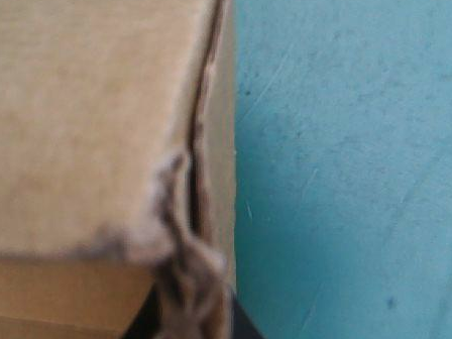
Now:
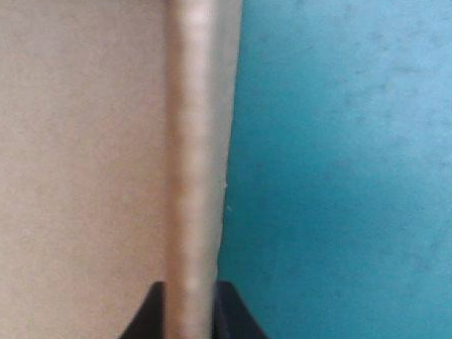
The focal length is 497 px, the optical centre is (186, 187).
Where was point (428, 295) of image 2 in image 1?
[401, 234]
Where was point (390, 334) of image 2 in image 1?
[374, 262]
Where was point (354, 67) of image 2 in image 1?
[365, 77]
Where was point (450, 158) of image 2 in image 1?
[420, 141]
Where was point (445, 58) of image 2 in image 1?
[420, 78]
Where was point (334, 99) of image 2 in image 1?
[350, 96]
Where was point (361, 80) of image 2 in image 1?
[368, 85]
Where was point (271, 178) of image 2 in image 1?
[304, 143]
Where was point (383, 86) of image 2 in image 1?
[382, 91]
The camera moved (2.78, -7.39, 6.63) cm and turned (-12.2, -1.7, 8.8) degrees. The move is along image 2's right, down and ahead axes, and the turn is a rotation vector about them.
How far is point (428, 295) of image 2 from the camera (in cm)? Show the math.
Match in image 1: (401, 234)
Lens distortion: small
Without the rotation = (401, 234) rotated by (12.2, 1.7, -8.8) degrees = (417, 93)
Disparity in y = 93 - 295 = -202 px
Pixels from centre = 93 - 187 = -94 px
Depth = (focal length * move down - pixels from centre * move ahead) / disparity = (497 * (-7.39) - (-94) * 6.63) / (-202) = (-3672.83 - (-623.22)) / (-202) = -3049.61 / (-202) = 15.1 cm
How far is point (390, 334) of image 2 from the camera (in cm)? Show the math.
Match in image 1: (374, 262)
Lens distortion: small
Without the rotation = (374, 262) rotated by (12.2, 1.7, -8.8) degrees = (392, 125)
Disparity in y = 125 - 334 = -209 px
Pixels from centre = 125 - 187 = -62 px
Depth = (focal length * move down - pixels from centre * move ahead) / disparity = (497 * (-7.39) - (-62) * 6.63) / (-209) = (-3672.83 - (-411.06)) / (-209) = -3261.77 / (-209) = 15.6 cm
